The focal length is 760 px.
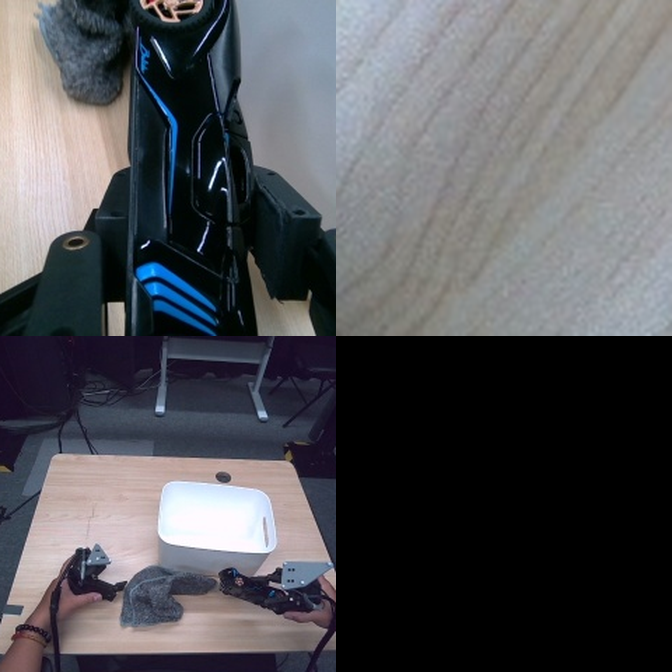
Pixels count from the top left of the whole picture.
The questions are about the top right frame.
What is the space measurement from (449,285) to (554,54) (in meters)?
0.036

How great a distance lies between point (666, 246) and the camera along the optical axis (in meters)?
0.103

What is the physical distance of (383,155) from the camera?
0.104m

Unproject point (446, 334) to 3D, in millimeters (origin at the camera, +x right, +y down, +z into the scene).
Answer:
(-7, 21, 97)

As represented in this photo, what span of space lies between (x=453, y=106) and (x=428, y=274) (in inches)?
0.93

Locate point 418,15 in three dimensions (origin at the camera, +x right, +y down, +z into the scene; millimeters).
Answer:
(-13, -23, 110)

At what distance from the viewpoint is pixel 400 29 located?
0.359 ft

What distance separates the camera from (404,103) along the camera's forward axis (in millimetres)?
106

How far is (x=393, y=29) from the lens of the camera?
10.9 cm

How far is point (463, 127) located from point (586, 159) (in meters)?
0.017

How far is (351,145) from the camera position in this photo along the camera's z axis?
104 millimetres

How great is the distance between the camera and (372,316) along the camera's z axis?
3.83 inches

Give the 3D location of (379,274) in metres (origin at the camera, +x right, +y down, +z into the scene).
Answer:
(-0.016, 0.014, 0.099)

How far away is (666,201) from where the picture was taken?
4.12 inches

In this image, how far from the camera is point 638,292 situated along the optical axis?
10.1cm
